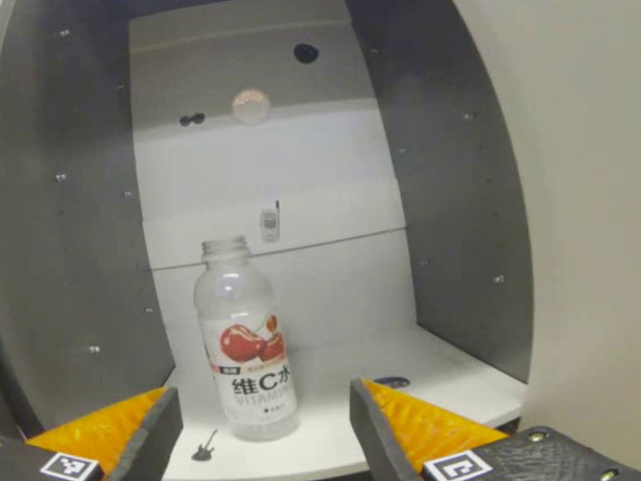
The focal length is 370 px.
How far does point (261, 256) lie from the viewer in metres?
0.494

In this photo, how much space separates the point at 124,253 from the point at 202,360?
0.224 metres

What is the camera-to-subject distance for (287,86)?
48.1 cm

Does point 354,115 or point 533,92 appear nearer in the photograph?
point 533,92

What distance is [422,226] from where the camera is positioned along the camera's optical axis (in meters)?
0.460

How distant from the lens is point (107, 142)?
0.351m

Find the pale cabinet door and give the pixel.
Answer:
[613,184]

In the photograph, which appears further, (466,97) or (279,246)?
(279,246)

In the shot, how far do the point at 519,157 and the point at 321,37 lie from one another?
404mm

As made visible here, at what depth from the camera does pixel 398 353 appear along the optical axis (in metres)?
0.439

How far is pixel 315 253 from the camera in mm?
506

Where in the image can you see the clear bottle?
(246, 352)

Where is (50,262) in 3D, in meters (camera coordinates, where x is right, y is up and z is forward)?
(-0.197, -0.025, 0.213)

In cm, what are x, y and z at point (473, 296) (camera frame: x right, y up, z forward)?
(16.6, -7.1, 36.3)

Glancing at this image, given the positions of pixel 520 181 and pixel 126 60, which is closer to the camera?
pixel 520 181

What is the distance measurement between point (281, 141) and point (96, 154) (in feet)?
0.838

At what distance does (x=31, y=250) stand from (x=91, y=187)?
0.136 meters

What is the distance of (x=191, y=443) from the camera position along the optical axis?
0.278 m

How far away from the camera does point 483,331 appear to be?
348 mm
